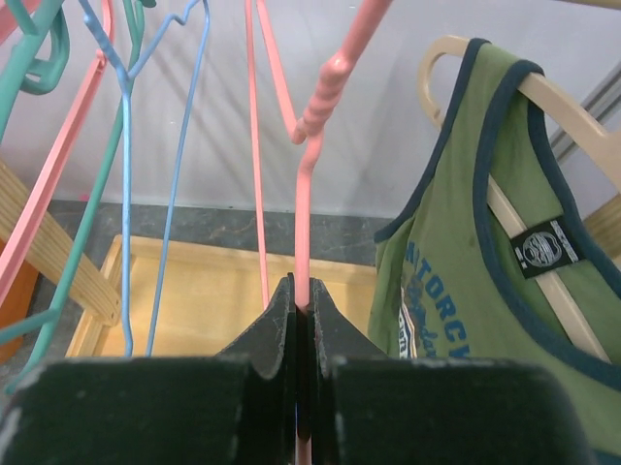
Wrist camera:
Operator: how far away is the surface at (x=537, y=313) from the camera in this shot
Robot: 29.9 cm
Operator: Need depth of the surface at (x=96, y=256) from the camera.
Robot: 65.2 cm
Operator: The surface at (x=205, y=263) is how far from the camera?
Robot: 65.2 cm
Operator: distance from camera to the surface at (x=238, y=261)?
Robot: 63.9 cm
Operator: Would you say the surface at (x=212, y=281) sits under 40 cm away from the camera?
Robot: no
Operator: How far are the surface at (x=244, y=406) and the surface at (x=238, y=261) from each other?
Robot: 61.3 cm
